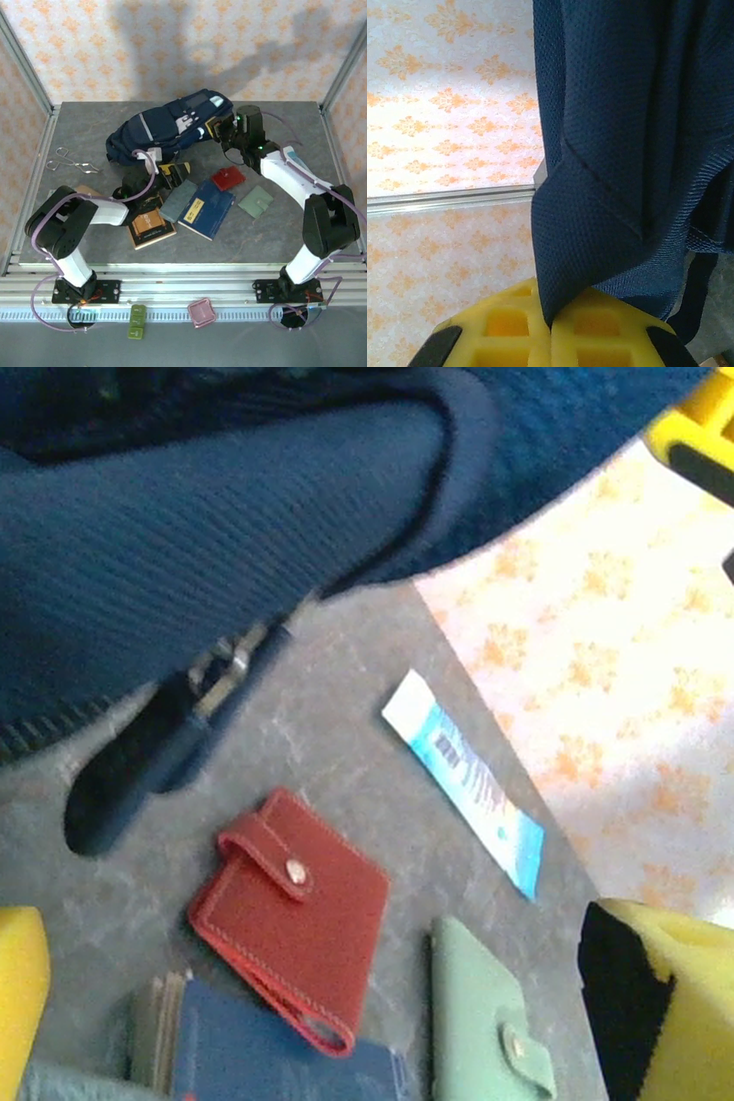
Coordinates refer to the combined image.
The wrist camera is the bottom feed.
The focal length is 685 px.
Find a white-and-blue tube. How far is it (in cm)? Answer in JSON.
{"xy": [459, 781], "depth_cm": 48.4}
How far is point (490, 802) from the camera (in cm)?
50.8
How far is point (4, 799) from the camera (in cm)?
22.9
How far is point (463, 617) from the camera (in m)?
0.764
